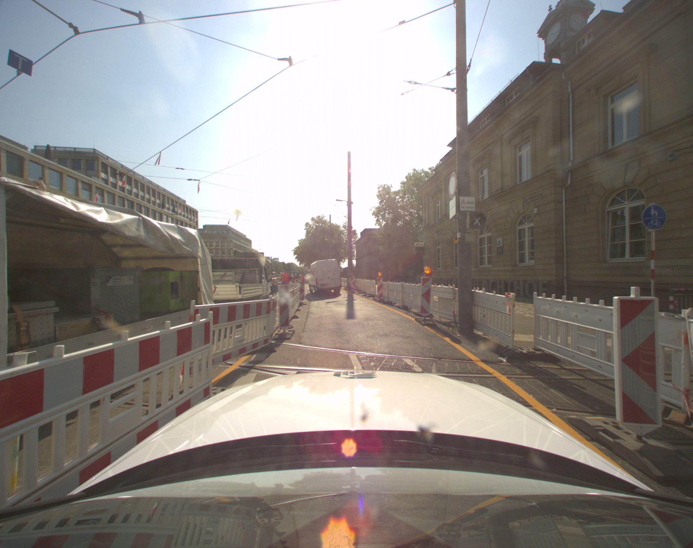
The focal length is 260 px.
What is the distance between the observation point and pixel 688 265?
26.2 ft

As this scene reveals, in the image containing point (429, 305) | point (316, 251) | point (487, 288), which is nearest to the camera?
point (429, 305)

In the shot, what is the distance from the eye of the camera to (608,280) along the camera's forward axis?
1015 cm

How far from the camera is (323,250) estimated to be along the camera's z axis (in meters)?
67.7

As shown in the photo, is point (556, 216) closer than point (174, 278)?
No

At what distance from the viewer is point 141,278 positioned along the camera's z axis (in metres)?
4.49

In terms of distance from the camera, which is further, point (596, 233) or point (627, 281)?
point (596, 233)

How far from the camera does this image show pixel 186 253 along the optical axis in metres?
4.80

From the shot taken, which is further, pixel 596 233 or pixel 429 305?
pixel 596 233

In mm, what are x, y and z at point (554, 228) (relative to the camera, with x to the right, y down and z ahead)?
(9300, -1991, 11868)

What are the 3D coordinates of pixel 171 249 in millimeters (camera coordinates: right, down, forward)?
(-3212, -406, 4632)

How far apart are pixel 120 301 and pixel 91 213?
62684mm

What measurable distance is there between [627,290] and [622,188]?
384 centimetres

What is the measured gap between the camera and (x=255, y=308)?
4825 millimetres

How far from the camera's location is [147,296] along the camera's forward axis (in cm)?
475

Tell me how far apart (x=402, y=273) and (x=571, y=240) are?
4362 centimetres

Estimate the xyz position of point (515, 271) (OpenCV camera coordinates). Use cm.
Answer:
(901, -6, 1426)

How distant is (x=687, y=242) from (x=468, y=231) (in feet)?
35.9

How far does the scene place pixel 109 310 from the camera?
3.80 metres

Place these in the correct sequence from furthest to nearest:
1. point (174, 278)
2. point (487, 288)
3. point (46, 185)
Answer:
point (487, 288), point (174, 278), point (46, 185)

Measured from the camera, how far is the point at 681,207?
8114 millimetres

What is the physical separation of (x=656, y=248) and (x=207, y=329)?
13.4 metres

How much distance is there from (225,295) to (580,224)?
560 inches
